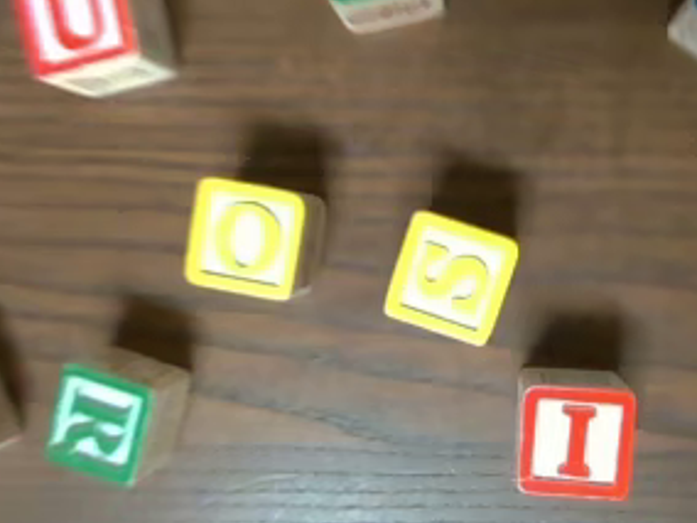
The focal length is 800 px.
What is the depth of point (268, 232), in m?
0.22
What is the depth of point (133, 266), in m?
0.25
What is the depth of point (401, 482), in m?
0.26
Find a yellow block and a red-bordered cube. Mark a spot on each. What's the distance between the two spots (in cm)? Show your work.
Yellow block: pixel (457, 263), depth: about 21.4 cm
Red-bordered cube: pixel (575, 403), depth: about 21.7 cm
Difference in the image plane: about 5.0 cm
Depth difference = 21.7 - 21.4 = 0.3 cm
Total distance = sqrt(difference in the image plane^2 + depth difference^2) = sqrt(5.0^2 + 0.3^2) = 5.0 cm
